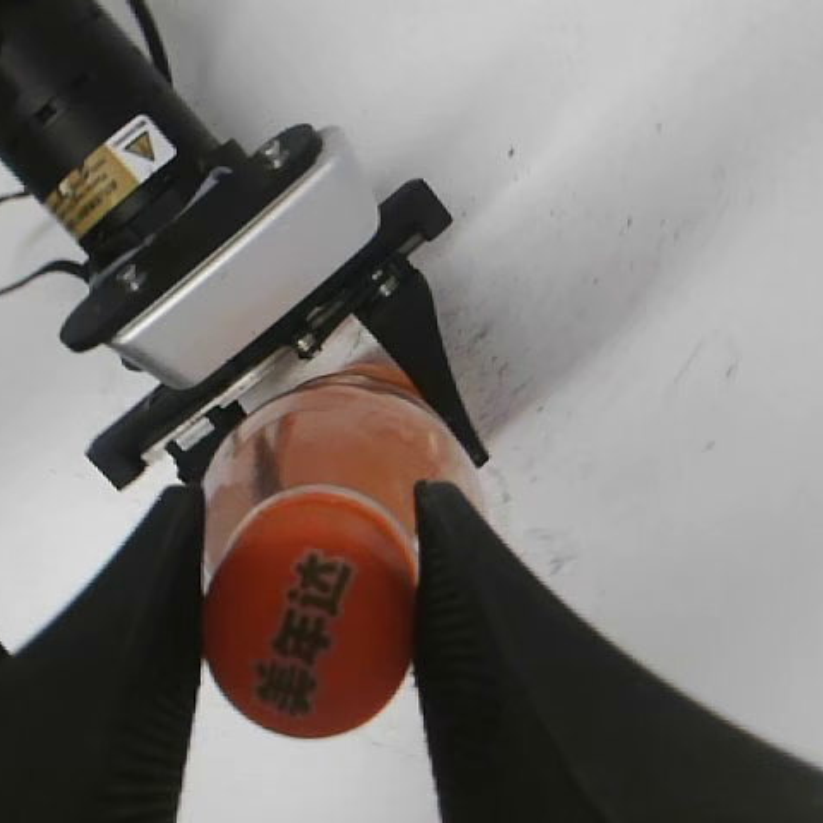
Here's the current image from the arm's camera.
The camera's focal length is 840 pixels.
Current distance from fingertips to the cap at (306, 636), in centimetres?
2 cm
